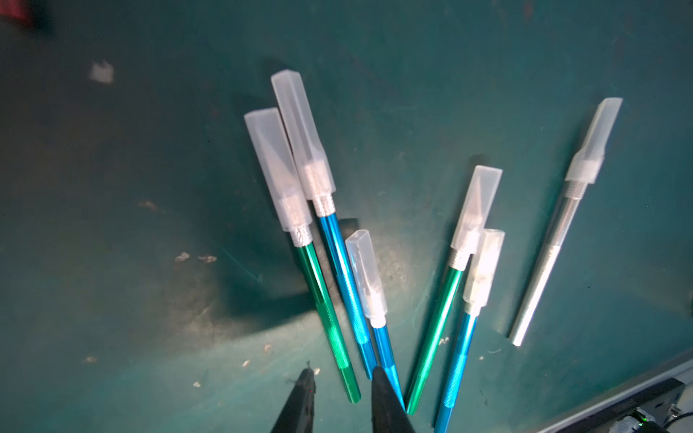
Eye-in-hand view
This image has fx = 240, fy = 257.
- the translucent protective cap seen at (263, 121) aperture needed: 12 millimeters
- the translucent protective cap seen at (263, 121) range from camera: 87 millimeters
